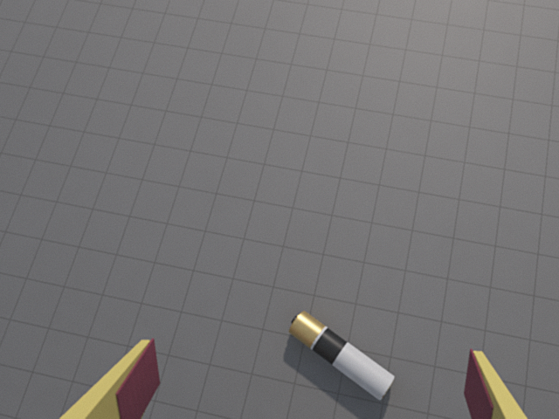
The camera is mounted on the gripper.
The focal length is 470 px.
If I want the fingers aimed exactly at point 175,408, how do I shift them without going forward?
Left 5.7 centimeters and down 4.2 centimeters.
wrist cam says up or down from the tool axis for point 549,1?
Up.
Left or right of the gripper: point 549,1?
Right.
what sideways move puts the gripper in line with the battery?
Right 0.9 centimeters.
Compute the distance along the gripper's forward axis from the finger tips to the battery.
Approx. 2.9 centimeters.
